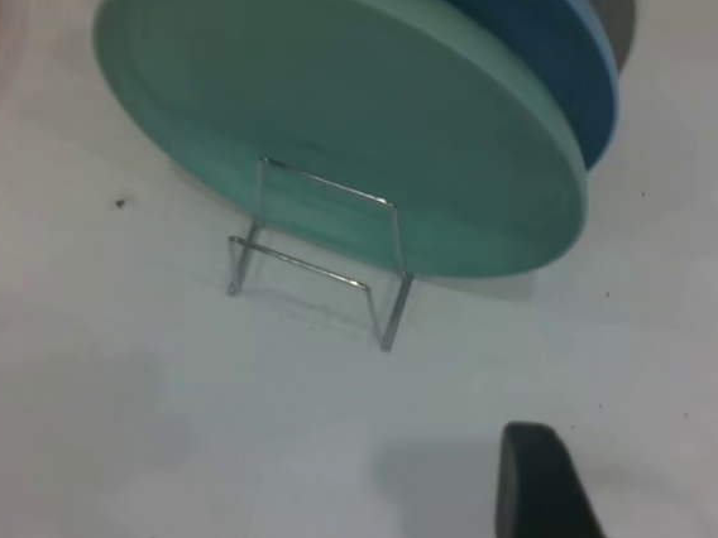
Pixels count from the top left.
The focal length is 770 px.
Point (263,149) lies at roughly thirty-six centimetres from the camera.
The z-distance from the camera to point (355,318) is forty centimetres.
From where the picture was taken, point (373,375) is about thirty-nine centimetres away.
